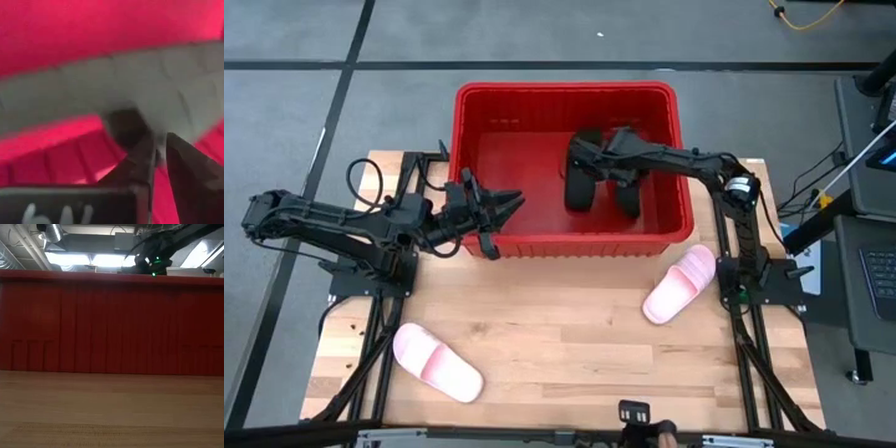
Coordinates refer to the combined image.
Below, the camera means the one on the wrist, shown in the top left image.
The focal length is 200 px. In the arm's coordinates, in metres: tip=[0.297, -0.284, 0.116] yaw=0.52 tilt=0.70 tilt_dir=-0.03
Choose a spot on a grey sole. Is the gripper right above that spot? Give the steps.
Grey sole: pixel (124, 93)
Where the gripper would land: (136, 125)
Offset right in the image: about 0.001 m
Offset up in the image: about 0.014 m
Image right, in the arm's axes = (cos(yaw), sin(yaw)) = (cos(0.52), sin(0.52)) = (0.868, 0.497)
Image up, in the arm's axes = (-sin(yaw), cos(yaw)) = (-0.497, 0.868)
Move = offset right * image right + offset up * image up = 0.001 * (0.868, 0.497) + 0.014 * (-0.497, 0.868) = (-0.006, 0.013) m
Goal = tip + move = (0.297, -0.284) + (-0.006, 0.013) = (0.291, -0.271) m
Distance to move = sqrt((-0.006)^2 + 0.013^2) = 0.014 m
Lined up (within 0.02 m)? 0.014 < 0.02, so yes
